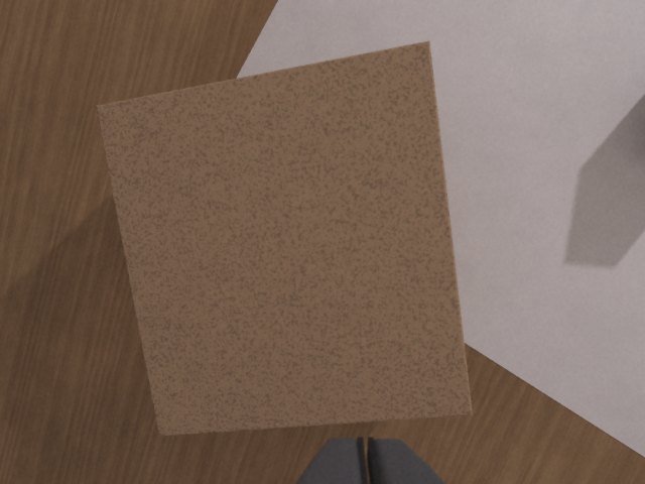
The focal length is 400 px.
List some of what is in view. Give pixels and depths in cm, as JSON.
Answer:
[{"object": "box", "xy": [291, 246], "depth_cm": 16.7}]

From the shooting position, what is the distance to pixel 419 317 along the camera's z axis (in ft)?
0.537

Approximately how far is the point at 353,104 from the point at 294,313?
3.47 inches

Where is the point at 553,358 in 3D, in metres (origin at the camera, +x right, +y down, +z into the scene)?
(0.132, 0.067, 0.230)

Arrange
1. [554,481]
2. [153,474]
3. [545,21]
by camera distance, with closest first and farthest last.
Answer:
[545,21] < [554,481] < [153,474]

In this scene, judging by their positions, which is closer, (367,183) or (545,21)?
(367,183)

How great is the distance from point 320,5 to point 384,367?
0.639ft

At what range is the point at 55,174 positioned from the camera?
25.6 centimetres

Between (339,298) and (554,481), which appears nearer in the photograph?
(339,298)

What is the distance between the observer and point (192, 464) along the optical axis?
0.875 feet

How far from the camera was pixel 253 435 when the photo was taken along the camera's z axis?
259 mm

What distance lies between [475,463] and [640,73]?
0.236 meters

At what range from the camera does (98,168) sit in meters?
0.252

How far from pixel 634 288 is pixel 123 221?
0.867ft

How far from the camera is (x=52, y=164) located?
256 millimetres

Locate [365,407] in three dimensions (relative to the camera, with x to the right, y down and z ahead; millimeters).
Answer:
(18, 70, 171)

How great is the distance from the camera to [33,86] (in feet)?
0.824

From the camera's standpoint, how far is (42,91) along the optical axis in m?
0.251
